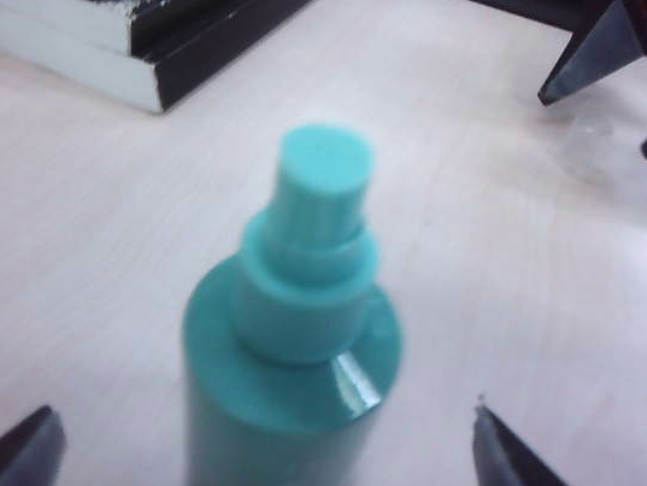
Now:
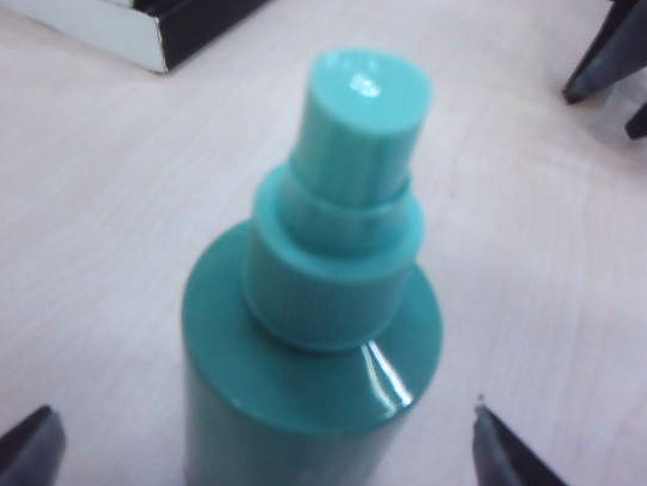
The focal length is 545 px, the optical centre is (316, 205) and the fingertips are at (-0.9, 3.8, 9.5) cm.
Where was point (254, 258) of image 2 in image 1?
[241, 288]
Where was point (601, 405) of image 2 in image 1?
[566, 408]
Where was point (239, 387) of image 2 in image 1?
[230, 396]
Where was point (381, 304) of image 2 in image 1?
[344, 324]
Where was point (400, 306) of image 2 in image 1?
[364, 326]
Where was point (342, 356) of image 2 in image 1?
[314, 368]
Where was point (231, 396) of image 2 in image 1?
[224, 403]
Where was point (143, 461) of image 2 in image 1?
[149, 468]
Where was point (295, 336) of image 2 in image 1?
[274, 352]
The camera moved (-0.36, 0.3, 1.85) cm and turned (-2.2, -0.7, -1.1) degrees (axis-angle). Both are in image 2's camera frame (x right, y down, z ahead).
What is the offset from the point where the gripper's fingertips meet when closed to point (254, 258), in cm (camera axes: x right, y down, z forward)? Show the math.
Match in image 1: (241, 288)
Lens distortion: small
Without the rotation = (241, 288) rotated by (2.2, 0.7, 1.1) degrees = (247, 265)
Parallax in x = 247 - 254 = -7 px, too small to triangulate
Depth ≈ 7.7 cm
Right of the camera = (x - centre x) · depth / focal length = (254 - 316) · 7.7 / 545 = -0.9 cm
Down from the camera = (y - centre y) · depth / focal length = (258 - 205) · 7.7 / 545 = 0.7 cm
Offset = (right, down, depth) - fingertips = (-0.9, 0.7, 7.7) - (-0.9, 3.8, 9.5) = (0.0, -3.1, -1.8) cm
Between the fingers? no
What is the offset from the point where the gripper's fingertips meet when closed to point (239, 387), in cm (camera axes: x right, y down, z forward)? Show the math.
Match in image 1: (230, 396)
Lens distortion: small, but the parallax is too slight for a reliable depth
Depth ≈ 8.2 cm
Right of the camera = (x - centre x) · depth / focal length = (239 - 316) · 8.2 / 545 = -1.2 cm
Down from the camera = (y - centre y) · depth / focal length = (387 - 205) · 8.2 / 545 = 2.7 cm
Offset = (right, down, depth) - fingertips = (-1.2, 2.7, 8.2) - (-0.9, 3.8, 9.5) = (-0.3, -1.1, -1.3) cm
Between the fingers? maybe
